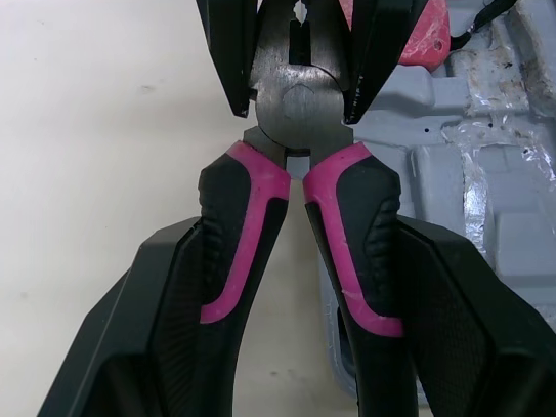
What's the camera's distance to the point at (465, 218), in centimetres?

Depth: 17.7 cm.

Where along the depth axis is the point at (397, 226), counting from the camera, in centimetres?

The point at (397, 226) sits about 8.8 cm away.

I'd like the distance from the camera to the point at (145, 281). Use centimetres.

Maybe 6.9 cm.

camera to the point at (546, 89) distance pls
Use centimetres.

It's roughly 18.2 cm from the lens.

